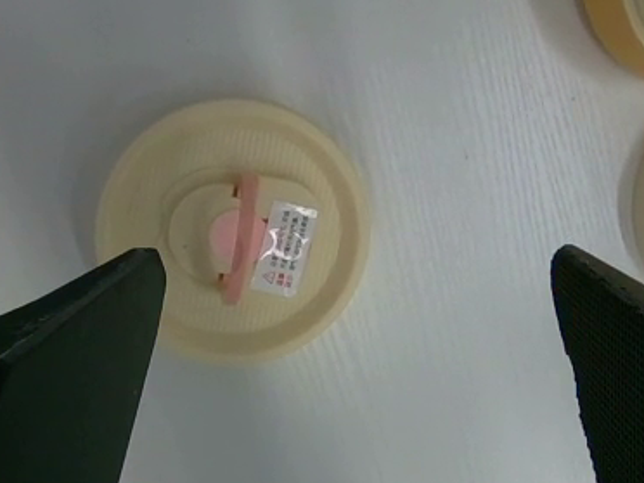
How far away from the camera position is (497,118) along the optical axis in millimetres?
305

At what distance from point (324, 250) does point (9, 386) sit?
21.1cm

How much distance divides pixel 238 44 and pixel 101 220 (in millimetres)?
92

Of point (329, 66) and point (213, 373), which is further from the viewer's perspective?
point (213, 373)

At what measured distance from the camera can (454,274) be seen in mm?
321

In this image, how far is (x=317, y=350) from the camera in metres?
0.319

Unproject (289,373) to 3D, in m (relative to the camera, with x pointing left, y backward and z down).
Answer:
(0.015, -0.320, 0.060)

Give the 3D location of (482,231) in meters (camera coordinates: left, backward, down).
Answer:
(-0.076, -0.317, -0.005)

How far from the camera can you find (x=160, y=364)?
12.18 inches

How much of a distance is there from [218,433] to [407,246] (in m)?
0.122

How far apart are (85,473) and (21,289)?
0.656 feet

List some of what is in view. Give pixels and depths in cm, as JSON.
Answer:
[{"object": "cream lid", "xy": [193, 234], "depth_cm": 28.3}]

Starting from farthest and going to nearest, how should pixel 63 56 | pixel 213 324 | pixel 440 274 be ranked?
pixel 440 274, pixel 213 324, pixel 63 56

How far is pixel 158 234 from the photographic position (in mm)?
283

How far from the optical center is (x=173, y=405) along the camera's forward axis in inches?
12.40

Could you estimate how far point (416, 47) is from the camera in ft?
0.957

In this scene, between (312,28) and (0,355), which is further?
(312,28)

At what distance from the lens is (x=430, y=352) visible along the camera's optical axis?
32.8 centimetres
